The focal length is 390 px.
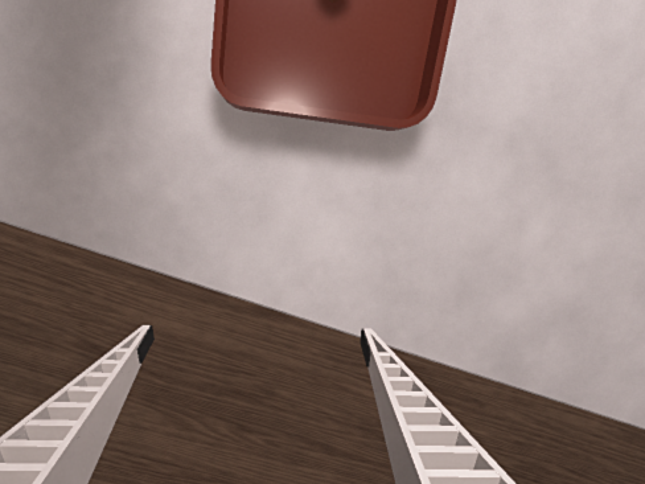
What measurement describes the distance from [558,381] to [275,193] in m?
0.274

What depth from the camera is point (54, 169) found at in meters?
0.253

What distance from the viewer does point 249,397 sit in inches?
44.63

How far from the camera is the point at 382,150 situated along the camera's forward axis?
0.280 meters

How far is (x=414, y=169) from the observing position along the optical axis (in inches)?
11.23

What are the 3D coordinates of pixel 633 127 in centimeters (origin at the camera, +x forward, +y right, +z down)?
(29.9, 21.2, -7.7)

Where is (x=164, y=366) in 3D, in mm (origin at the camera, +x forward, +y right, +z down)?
(1082, -459, 363)

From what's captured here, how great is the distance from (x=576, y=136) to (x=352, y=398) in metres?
1.040

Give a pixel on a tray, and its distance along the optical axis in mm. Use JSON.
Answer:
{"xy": [337, 40], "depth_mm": 260}

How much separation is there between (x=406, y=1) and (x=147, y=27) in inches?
6.39

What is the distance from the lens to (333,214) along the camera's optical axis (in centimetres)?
28.4

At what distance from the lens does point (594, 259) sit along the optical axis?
316 mm

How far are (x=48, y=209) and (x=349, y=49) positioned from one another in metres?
0.229

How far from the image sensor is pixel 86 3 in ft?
0.783

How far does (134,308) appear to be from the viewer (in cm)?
103.9
